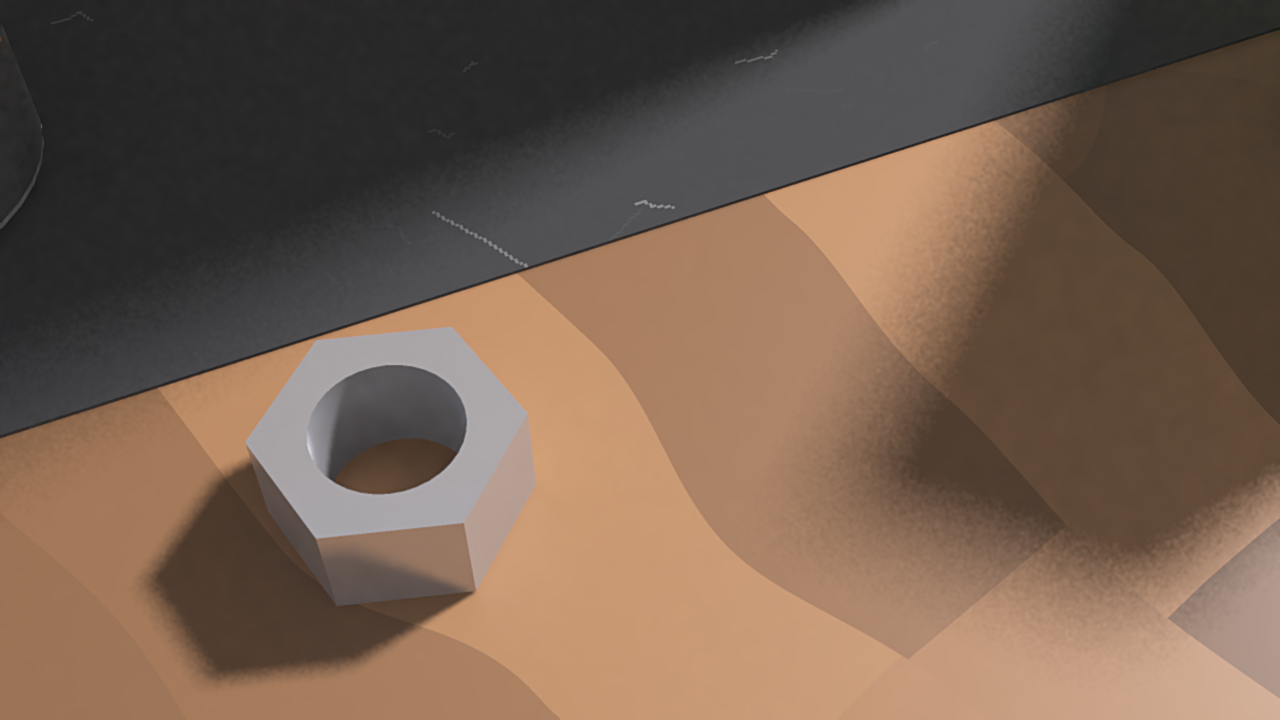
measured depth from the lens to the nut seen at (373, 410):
239 millimeters
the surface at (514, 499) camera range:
233 millimeters
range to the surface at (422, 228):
270 millimeters
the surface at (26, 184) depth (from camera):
269 millimeters
